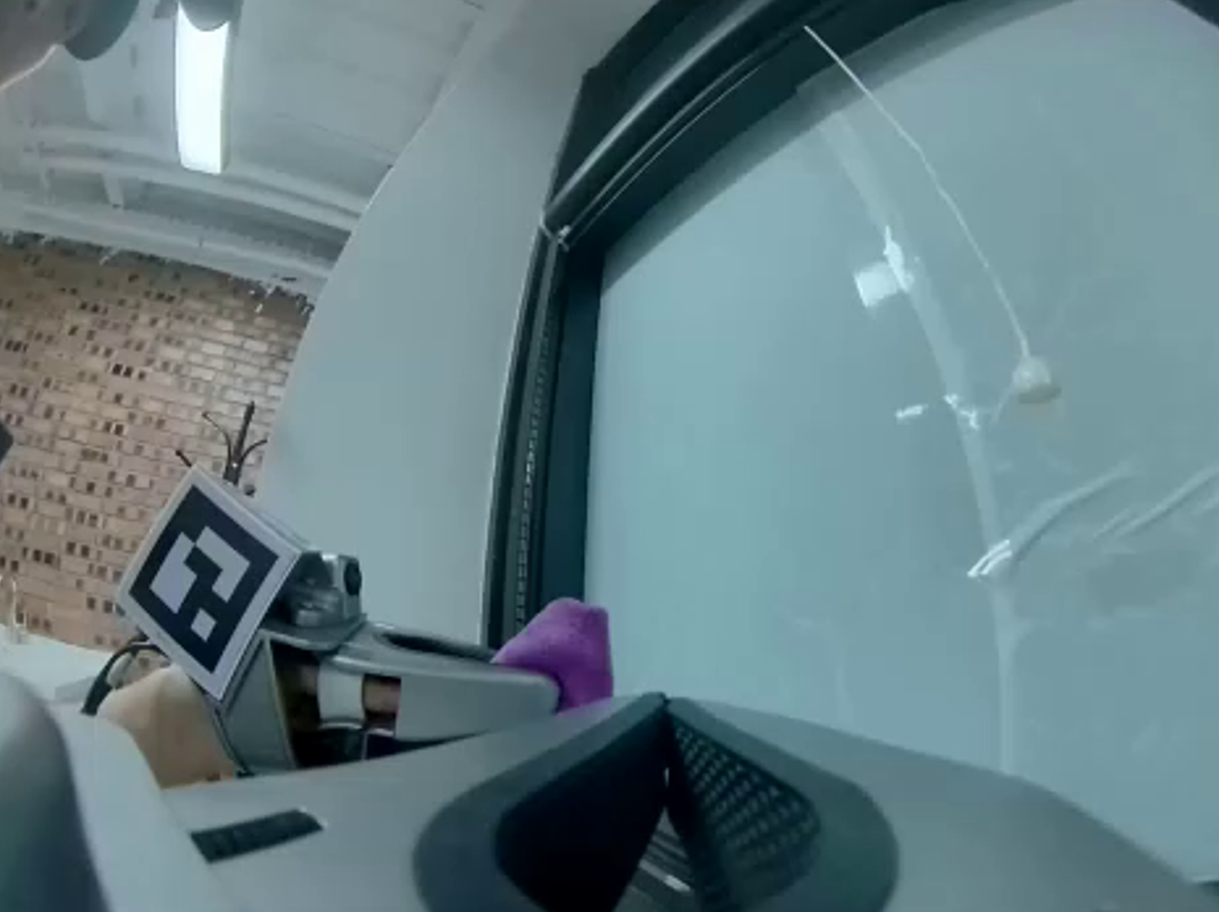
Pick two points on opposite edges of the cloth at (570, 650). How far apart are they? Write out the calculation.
True size ≈ 5.3 cm
Opposite edges: (530, 622), (611, 679)
Size in the image = √((611 − 530)² + (679 − 622)²) = 99 px
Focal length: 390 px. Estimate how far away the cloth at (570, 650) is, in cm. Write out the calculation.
Depth = focal length × true size / size in the image = 390 × 5.3 / 99 = 20.9 cm
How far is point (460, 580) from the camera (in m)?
0.44
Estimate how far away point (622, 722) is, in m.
0.09
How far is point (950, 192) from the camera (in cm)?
20.2
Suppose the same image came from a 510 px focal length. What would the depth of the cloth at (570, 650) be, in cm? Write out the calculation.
Depth = focal length × true size / size in the image = 510 × 5.3 / 99 = 27.3 cm
